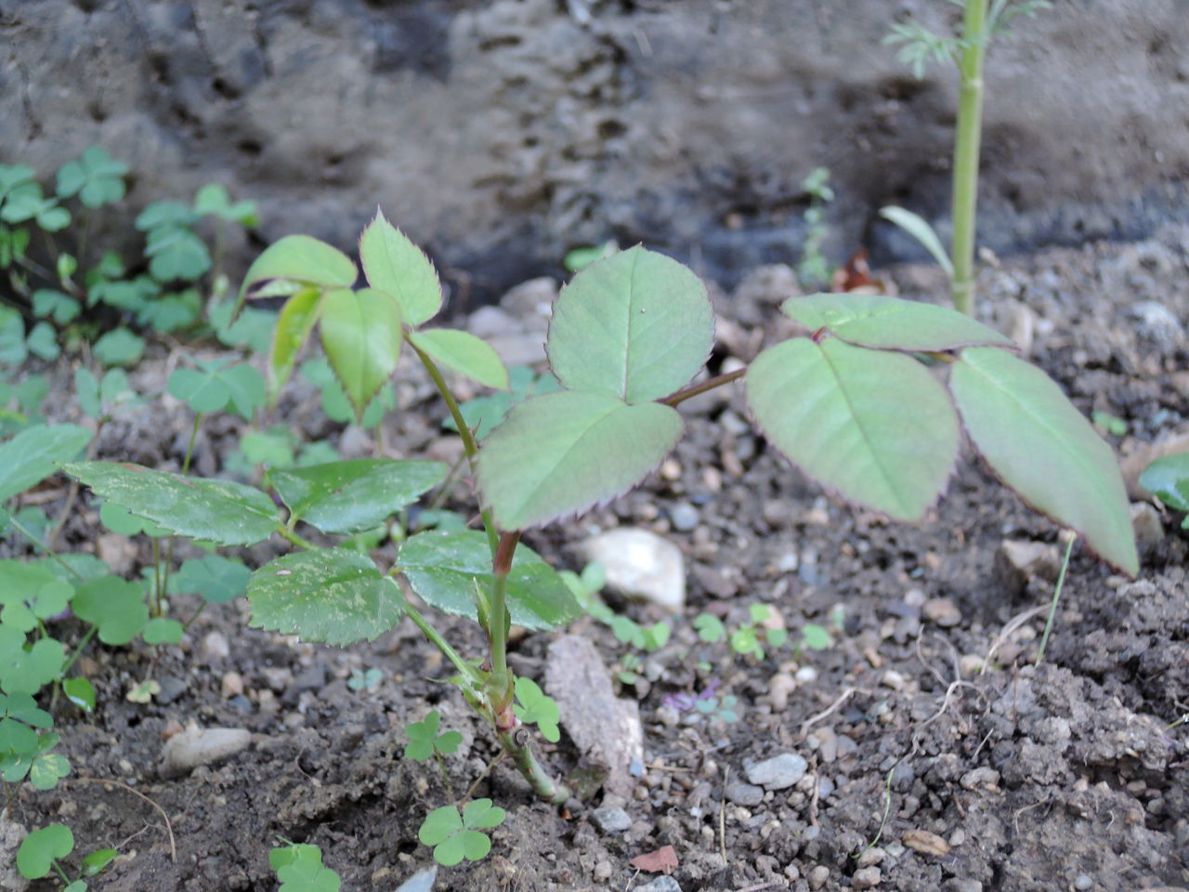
Need the bigger of the small sprout in soil near [461, 832] and the green rose leaf near [891, 322]. green rose leaf
What size is the leaf with pale underside near [1045, 450] along its longest edge? (Unit: m) No need to be exact. 0.06
How much length does the green stem near [462, 432] have? (Unit: m) No need to be exact. 0.06
Estimate how far from the lens the green stem near [462, 432] is. (Unit: m) No need to be exact. 0.30
